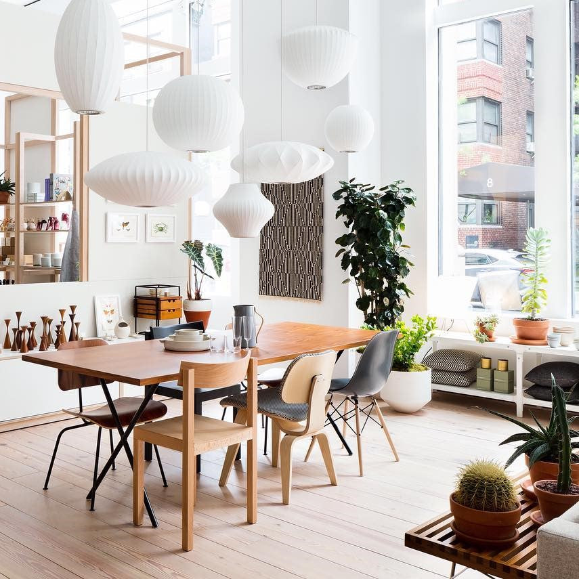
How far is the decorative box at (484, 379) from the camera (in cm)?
576.2
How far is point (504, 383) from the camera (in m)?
5.664
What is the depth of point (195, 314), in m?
6.711
